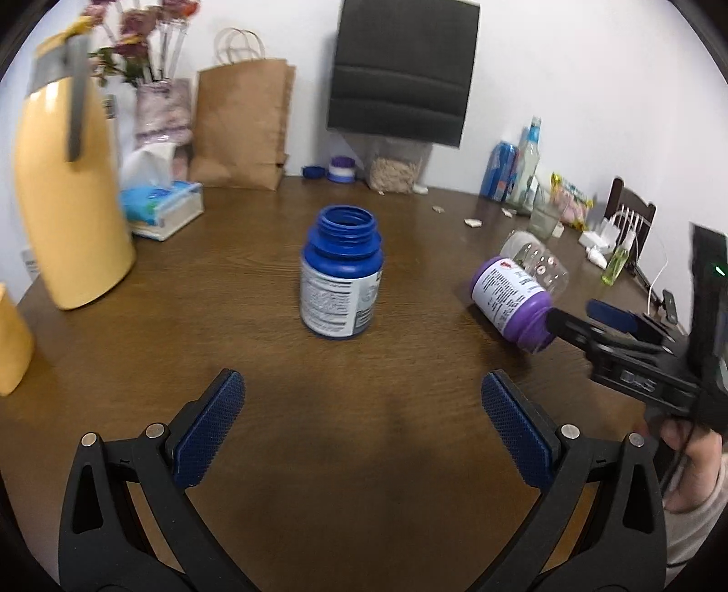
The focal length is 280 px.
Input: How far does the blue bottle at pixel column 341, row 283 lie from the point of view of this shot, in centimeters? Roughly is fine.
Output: About 19 cm.
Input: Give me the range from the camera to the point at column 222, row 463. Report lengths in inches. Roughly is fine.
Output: I'd say 5 in.
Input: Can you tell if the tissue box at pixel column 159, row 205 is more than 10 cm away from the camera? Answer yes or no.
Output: Yes.
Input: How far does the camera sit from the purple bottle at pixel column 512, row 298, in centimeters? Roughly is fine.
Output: I'd say 23 cm.
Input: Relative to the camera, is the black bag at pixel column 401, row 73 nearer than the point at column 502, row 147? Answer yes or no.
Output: Yes.
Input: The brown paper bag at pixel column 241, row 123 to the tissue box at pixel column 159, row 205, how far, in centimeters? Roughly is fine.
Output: It comes to 25 cm.
